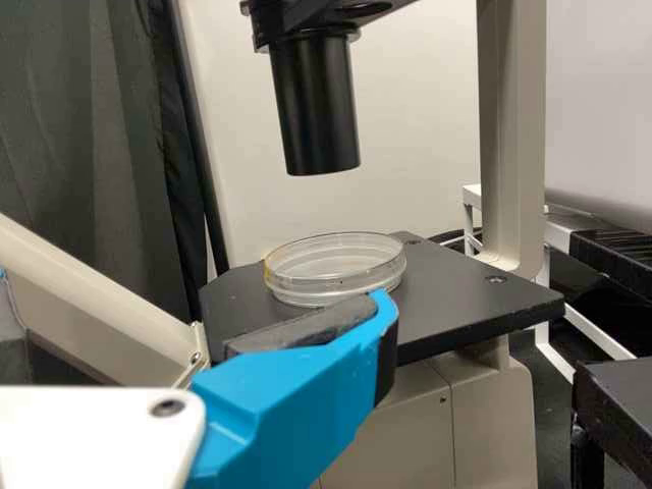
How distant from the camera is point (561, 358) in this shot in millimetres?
520

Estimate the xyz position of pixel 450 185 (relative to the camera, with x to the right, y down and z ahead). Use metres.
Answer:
(0.287, -0.124, 1.031)

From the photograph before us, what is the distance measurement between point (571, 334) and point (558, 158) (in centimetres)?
24.6

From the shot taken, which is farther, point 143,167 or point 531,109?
point 143,167

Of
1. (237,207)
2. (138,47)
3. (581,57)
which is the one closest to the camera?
(581,57)

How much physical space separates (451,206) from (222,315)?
2.801ft

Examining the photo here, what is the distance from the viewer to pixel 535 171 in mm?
308

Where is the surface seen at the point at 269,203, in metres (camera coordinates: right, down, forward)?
(-0.120, -0.085, 1.026)

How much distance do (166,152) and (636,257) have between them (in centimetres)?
84.7

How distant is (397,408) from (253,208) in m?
0.801

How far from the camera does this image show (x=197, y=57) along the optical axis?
94.0cm

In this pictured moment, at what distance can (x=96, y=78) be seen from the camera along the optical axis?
870 millimetres

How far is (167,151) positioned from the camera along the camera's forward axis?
3.125ft

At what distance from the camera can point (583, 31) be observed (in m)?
0.372

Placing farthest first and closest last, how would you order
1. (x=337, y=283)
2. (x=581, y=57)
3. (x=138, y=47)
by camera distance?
(x=138, y=47) > (x=581, y=57) > (x=337, y=283)

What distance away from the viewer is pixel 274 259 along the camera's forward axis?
0.299 metres

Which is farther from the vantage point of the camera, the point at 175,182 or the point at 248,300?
the point at 175,182

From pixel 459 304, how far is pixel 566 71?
0.273 m

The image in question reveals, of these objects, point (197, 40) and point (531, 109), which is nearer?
point (531, 109)

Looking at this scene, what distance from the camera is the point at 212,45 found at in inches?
36.87

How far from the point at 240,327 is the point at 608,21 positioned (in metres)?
0.344

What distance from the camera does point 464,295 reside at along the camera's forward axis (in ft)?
0.863

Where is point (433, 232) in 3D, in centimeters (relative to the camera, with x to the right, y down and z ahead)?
(25.4, -2.0, 105.7)
